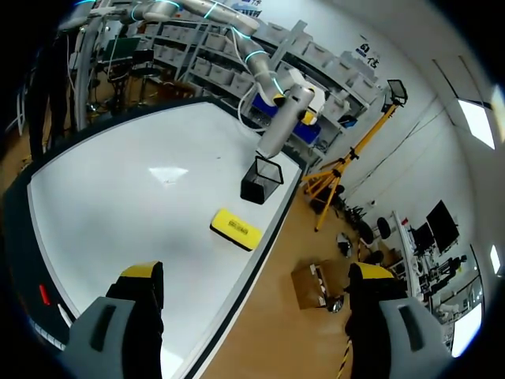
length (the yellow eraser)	11cm
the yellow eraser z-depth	35cm
